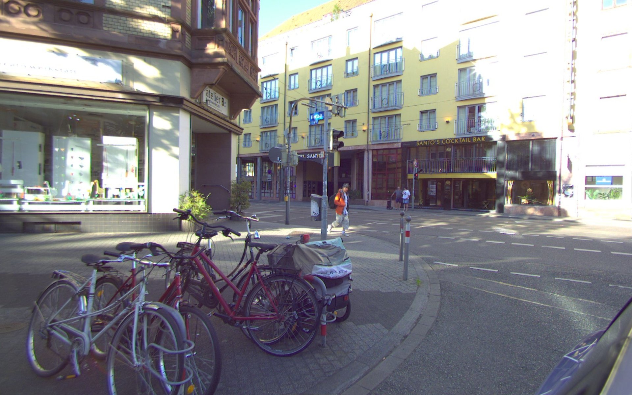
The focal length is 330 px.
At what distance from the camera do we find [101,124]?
12183mm

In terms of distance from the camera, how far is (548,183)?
2430 centimetres

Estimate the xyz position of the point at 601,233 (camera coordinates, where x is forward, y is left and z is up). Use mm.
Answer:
(11582, -10284, -1341)

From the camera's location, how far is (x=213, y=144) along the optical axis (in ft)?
40.1

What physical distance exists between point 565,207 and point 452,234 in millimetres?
15379

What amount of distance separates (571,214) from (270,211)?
61.5 feet

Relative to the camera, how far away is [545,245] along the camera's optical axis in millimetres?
8574

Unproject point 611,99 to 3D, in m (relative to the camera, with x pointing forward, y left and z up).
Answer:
(19.59, -17.95, 5.44)

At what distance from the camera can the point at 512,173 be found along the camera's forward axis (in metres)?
22.3

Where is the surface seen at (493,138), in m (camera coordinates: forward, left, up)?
(22.91, -12.75, 3.75)

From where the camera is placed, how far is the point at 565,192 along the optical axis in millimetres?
20623

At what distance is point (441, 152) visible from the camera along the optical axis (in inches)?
1007

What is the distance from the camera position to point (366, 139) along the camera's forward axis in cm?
2893

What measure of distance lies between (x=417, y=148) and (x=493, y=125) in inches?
223

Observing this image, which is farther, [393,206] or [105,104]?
[393,206]

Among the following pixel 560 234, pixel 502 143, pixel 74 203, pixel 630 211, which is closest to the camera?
pixel 74 203

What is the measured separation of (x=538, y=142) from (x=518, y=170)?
2.13m

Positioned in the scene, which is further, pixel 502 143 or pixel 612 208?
pixel 502 143

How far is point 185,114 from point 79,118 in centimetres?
480

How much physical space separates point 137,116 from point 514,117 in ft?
74.8

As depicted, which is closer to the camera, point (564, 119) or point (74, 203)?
point (74, 203)

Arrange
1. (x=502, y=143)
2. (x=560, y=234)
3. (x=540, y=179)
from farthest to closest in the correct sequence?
1. (x=540, y=179)
2. (x=502, y=143)
3. (x=560, y=234)

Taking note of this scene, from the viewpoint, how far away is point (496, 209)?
22987 millimetres
